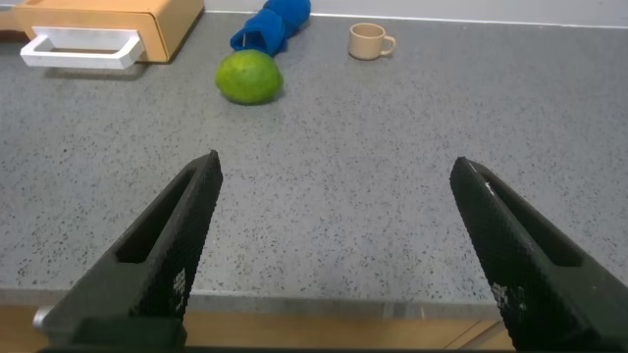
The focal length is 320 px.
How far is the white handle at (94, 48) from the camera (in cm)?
41.8
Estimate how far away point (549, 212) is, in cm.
31.8
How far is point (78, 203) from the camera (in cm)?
31.2
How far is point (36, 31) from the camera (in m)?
0.449
